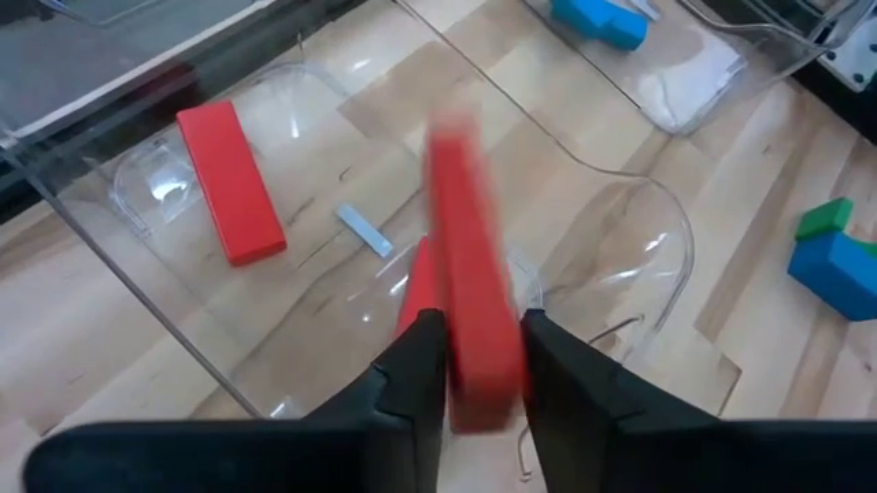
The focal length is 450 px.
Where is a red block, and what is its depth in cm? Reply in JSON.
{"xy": [233, 185], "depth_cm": 23.1}
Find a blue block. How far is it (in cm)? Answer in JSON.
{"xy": [832, 266], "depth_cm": 30.1}
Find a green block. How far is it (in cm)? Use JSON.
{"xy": [824, 219], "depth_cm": 31.9}
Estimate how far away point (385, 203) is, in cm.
26.7
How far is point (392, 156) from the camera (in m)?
0.279
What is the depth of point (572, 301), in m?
0.274
